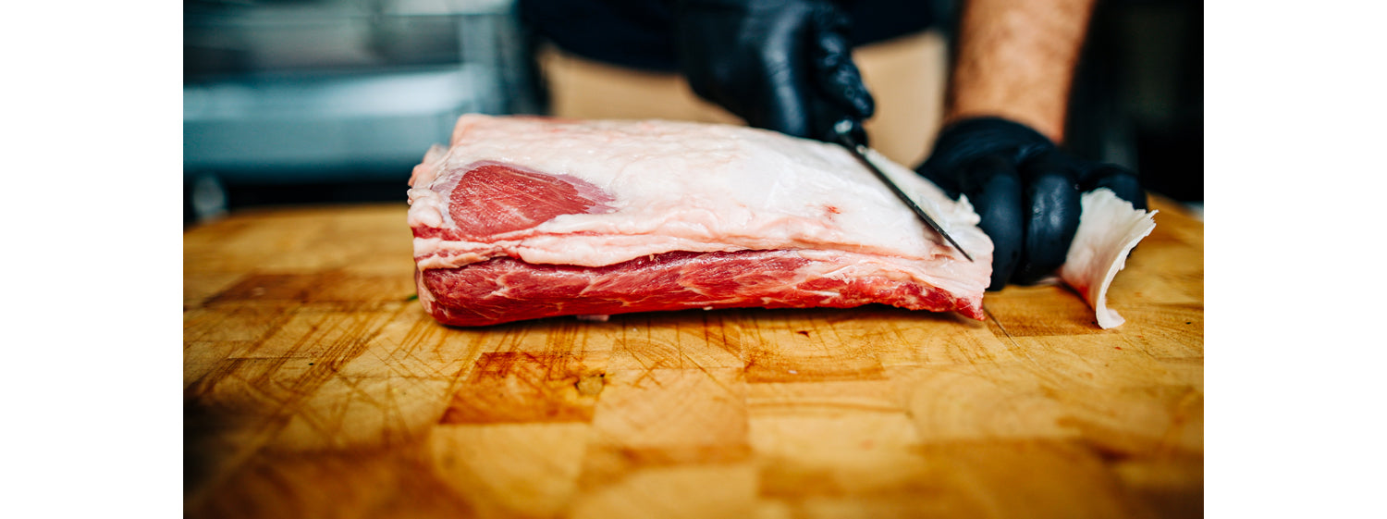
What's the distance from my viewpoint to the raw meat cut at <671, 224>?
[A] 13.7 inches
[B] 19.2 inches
[A]
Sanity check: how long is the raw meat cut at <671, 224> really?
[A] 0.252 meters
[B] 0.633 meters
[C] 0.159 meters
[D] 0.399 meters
[A]
